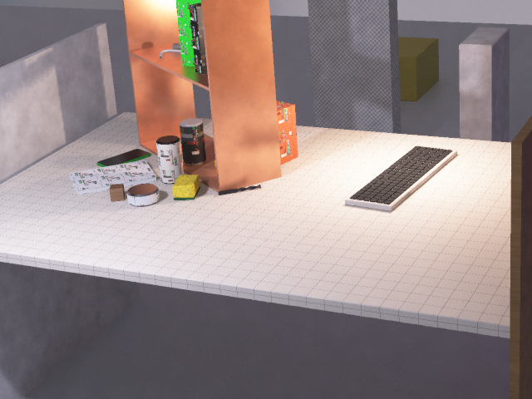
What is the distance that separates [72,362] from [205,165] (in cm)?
88.6

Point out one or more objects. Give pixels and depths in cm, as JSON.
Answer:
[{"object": "block", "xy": [116, 192], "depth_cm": 309.9}, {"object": "can", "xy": [143, 195], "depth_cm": 304.5}]

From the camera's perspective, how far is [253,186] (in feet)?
10.213

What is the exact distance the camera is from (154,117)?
351.0 centimetres

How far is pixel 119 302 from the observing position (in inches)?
158.07

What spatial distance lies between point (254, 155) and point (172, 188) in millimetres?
239

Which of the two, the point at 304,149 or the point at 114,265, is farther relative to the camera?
the point at 304,149

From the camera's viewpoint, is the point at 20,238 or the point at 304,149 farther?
the point at 304,149

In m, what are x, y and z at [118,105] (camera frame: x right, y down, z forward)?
(-0.804, -0.509, 6.331)

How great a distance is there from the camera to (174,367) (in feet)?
12.015

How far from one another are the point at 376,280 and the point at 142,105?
3.930 feet

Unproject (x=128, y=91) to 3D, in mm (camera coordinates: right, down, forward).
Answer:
(-778, -609, 6571)

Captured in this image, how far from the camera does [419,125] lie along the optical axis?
18.605ft

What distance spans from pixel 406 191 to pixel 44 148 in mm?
1178

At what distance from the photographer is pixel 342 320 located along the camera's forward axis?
12.706ft

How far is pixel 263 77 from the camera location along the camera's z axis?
306.8 cm

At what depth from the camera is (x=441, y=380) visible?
3.479m

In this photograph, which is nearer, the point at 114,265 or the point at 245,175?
the point at 114,265
